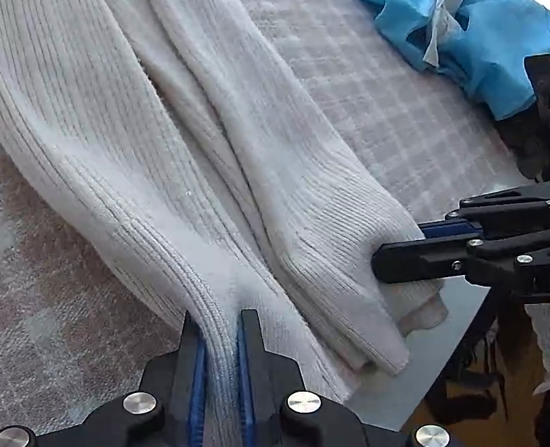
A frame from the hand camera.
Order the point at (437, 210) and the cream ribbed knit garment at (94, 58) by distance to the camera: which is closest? the cream ribbed knit garment at (94, 58)
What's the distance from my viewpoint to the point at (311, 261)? 184 millimeters
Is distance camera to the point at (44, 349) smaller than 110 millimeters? no
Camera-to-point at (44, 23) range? 156 millimeters
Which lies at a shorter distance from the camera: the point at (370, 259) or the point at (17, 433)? the point at (17, 433)
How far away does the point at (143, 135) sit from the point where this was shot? 165 millimeters
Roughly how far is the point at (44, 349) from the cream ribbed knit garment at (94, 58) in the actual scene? 128 millimeters
